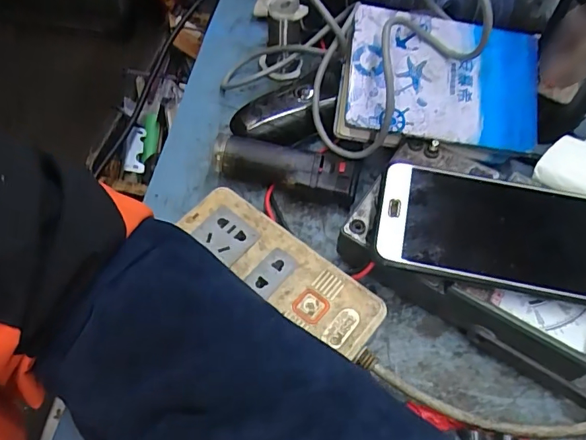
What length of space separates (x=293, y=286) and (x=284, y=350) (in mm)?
87

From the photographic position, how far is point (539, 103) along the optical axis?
0.376m

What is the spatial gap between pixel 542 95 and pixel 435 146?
0.328ft

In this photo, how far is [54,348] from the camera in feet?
0.696

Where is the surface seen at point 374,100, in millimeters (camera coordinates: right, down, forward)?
(58, -85, 346)

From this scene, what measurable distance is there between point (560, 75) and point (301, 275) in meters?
0.240

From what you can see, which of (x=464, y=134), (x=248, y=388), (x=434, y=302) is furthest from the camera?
(x=464, y=134)

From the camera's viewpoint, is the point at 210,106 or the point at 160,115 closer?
the point at 210,106

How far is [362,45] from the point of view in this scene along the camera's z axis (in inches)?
13.98

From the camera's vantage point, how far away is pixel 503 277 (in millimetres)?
281

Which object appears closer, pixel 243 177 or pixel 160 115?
pixel 243 177

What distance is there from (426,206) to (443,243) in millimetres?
28

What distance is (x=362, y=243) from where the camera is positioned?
0.317m

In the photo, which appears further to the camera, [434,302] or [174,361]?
[434,302]

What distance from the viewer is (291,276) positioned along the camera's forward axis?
1.004 feet

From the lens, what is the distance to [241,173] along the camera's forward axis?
0.376 meters

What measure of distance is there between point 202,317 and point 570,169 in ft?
0.949

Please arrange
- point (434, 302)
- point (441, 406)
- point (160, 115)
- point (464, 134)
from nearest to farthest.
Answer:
1. point (441, 406)
2. point (434, 302)
3. point (464, 134)
4. point (160, 115)

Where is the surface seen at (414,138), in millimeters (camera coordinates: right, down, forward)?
(88, -59, 353)

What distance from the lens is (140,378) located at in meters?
0.206

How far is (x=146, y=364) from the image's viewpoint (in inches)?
8.22

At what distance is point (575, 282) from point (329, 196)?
0.557 ft

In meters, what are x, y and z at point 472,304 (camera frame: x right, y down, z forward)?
(0.108, 0.051, 0.290)
